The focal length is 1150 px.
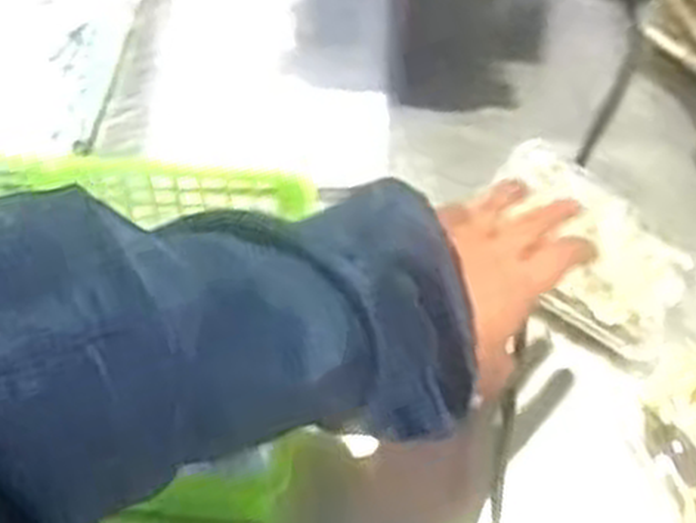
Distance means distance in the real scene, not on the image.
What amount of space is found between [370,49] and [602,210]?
0.252 meters

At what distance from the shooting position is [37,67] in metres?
0.889

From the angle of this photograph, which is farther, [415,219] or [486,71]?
[486,71]

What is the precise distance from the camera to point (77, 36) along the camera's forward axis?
90.4 centimetres

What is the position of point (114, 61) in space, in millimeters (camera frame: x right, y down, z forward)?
(-183, -156, 897)

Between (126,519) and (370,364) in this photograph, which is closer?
(370,364)

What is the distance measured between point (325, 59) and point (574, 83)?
0.197 metres

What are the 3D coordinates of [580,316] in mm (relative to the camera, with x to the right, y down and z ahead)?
(155, 37, 773)

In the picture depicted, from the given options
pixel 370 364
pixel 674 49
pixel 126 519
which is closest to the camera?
pixel 370 364

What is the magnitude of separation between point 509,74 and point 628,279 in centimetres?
23.0

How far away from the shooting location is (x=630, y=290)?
0.777 metres

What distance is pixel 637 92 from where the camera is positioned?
90.4cm

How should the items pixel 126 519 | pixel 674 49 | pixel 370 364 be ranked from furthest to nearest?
pixel 674 49
pixel 126 519
pixel 370 364

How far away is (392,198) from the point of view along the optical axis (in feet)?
1.846

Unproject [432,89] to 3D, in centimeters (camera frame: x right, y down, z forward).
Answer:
(6.7, -13.7, 92.6)

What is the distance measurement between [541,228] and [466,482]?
18.7cm

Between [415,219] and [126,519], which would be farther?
[126,519]

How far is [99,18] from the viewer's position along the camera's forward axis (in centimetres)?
91.1

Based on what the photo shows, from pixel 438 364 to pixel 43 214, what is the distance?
8.02 inches

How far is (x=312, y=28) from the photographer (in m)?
0.962

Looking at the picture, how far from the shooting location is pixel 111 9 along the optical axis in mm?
914

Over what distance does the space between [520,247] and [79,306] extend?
1.146ft

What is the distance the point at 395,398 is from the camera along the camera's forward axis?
0.509 m
